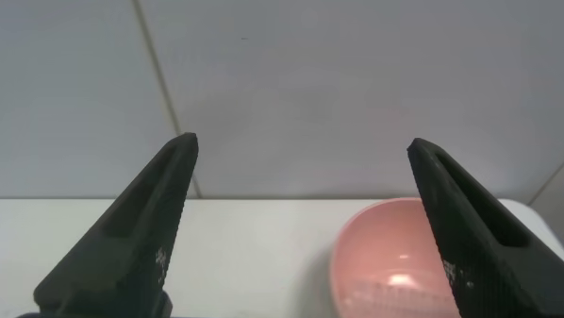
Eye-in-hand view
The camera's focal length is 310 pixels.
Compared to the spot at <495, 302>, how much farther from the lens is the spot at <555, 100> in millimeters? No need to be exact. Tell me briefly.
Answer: That's about 201 mm.
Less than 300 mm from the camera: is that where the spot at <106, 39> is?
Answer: Yes
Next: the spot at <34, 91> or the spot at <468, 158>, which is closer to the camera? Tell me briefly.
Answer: the spot at <34, 91>
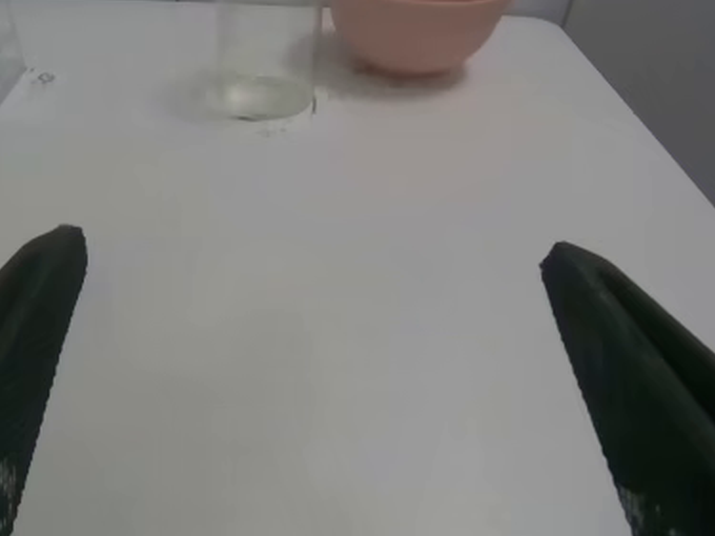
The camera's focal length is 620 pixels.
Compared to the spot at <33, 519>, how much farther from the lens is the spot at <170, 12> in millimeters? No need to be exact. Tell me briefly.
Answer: That's about 386 mm.
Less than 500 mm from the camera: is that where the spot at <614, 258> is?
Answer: Yes
